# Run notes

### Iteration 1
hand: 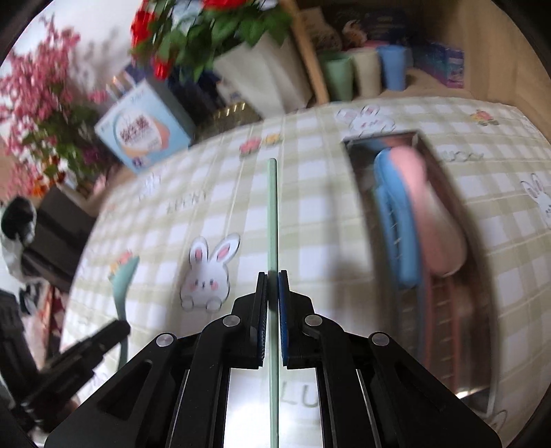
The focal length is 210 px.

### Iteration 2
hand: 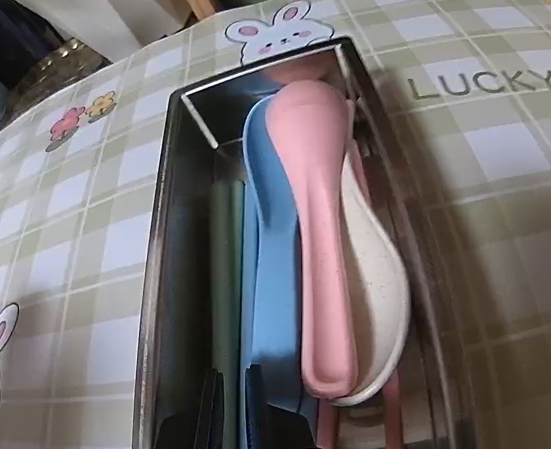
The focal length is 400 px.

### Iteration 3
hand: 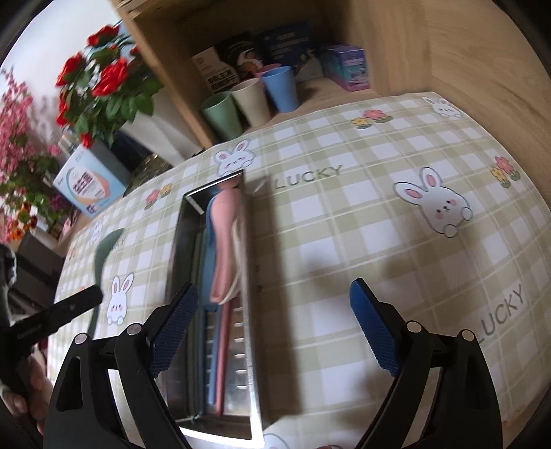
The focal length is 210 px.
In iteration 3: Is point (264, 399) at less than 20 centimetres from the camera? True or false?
True
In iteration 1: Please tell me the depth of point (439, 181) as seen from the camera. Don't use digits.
Fifteen centimetres
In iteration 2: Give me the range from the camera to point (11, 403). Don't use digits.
Seventeen centimetres
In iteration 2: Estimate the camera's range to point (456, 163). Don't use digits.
Seventeen centimetres
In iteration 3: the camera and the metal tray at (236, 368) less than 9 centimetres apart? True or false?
False
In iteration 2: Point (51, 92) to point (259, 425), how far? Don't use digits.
Fifty-three centimetres
